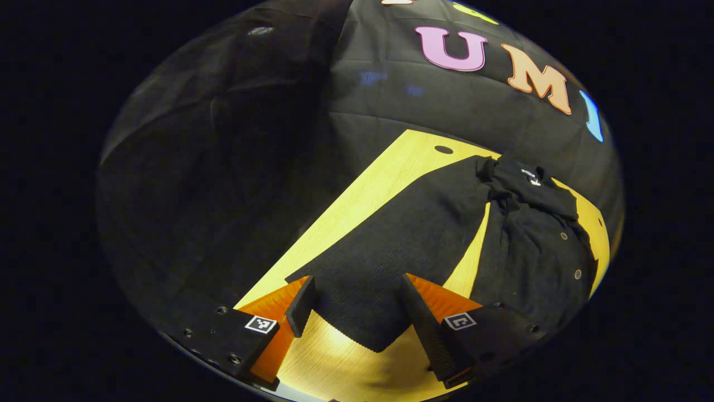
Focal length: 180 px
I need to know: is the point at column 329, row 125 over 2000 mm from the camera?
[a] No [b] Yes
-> a
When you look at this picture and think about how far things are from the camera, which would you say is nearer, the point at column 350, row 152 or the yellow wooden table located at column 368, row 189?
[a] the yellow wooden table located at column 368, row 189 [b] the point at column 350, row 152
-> a
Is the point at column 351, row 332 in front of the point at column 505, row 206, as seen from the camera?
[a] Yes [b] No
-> a
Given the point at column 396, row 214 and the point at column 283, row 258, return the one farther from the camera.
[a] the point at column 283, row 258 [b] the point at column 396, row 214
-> b
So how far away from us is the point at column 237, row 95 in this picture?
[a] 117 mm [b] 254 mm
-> b
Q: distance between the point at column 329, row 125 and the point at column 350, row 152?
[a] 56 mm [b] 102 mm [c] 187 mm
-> c
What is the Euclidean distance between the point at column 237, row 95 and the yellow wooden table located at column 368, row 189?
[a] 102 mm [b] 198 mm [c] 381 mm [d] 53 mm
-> c
